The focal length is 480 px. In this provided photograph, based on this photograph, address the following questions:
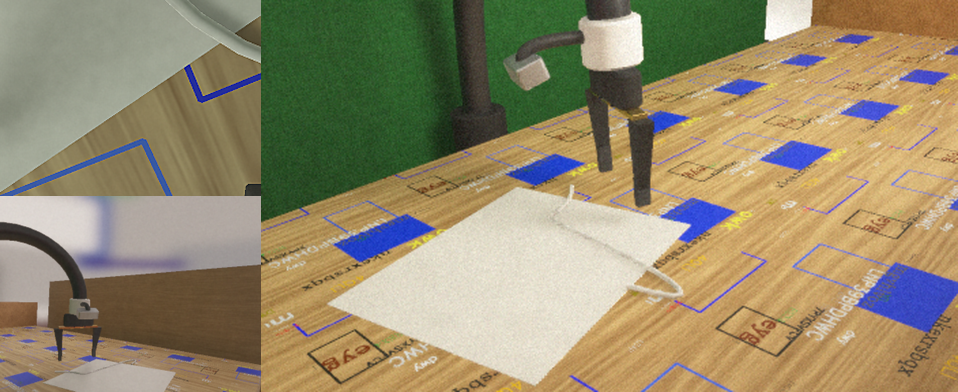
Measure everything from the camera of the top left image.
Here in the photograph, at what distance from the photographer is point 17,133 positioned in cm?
18.0

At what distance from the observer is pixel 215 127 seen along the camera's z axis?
0.607 ft

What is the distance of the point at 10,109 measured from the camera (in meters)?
0.176

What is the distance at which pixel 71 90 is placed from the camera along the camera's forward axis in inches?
6.87
